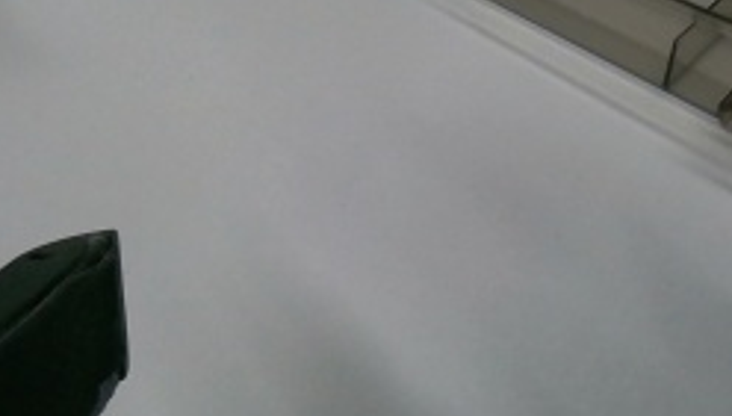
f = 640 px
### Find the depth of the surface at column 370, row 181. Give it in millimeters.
179 millimeters

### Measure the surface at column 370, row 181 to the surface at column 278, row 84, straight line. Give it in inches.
2.1 inches

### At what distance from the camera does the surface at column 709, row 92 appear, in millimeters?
164 millimeters

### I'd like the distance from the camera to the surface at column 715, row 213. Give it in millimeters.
153 millimeters

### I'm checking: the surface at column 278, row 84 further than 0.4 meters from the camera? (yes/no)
No

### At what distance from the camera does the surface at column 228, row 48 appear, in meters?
0.224 meters

